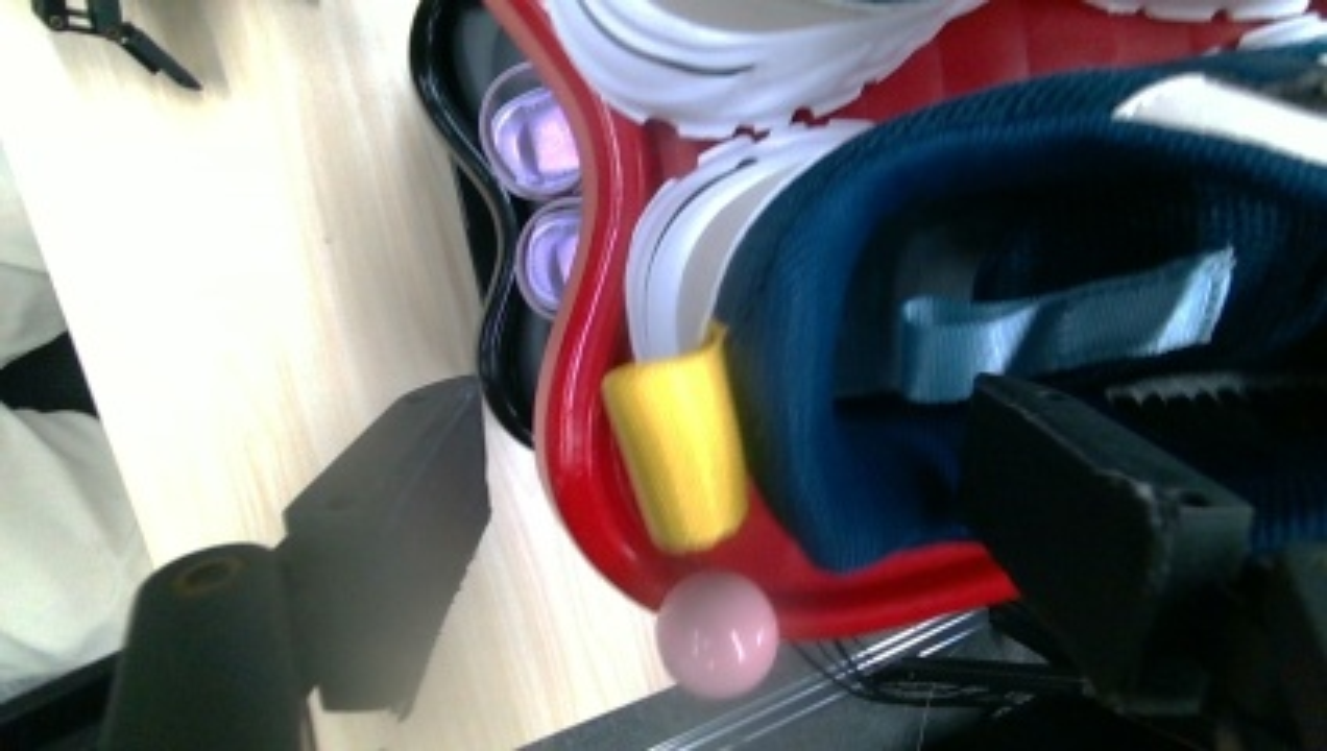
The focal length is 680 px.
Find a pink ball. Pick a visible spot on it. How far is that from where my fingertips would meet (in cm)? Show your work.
Where the fingertips would meet: at (716, 414), depth ≈ 11.2 cm
Pink ball: at (715, 627), depth ≈ 16.5 cm
Ahead = object depth - fingertip depth = 16.5 - 11.2 = 5.3 cm
Right of the fingertips ≈ 0.4 cm
Down from the fingertips ≈ 5.5 cm
Straight-line distance = √(ahead² + right² + down²) = √(5.3² + 0.4² + 5.5²) = 7.6 cm
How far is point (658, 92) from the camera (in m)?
0.157
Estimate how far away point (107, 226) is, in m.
0.399
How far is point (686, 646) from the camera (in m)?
0.166
